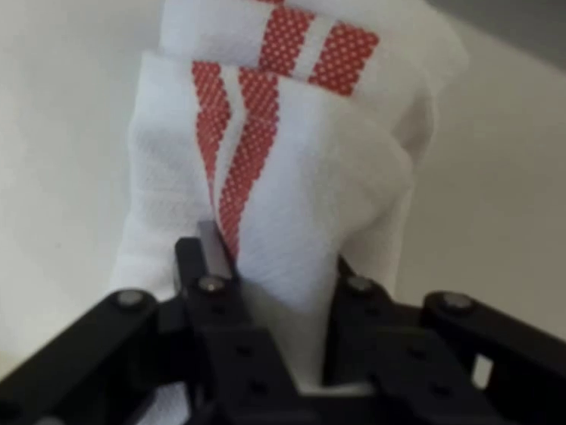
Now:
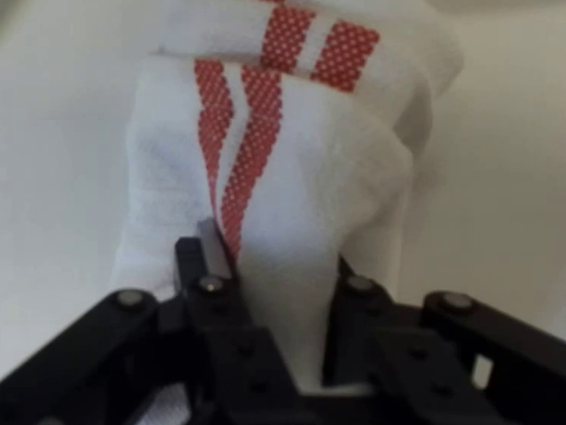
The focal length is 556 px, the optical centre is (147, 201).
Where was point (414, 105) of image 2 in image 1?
moved
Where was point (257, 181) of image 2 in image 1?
moved
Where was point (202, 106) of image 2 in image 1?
moved
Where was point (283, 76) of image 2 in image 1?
moved
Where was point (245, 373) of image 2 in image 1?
on the gripper
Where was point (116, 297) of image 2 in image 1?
on the gripper
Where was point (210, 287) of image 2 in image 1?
on the gripper
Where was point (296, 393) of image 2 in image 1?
on the gripper
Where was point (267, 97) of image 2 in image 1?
moved
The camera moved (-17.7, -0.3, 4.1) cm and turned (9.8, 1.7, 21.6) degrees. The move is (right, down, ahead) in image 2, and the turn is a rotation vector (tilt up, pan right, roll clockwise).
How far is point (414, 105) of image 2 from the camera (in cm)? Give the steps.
In image 1: it moved, so can't triangulate
Depth ≈ 14.4 cm
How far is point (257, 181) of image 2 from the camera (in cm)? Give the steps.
In image 1: it moved, so can't triangulate
Depth ≈ 14.1 cm
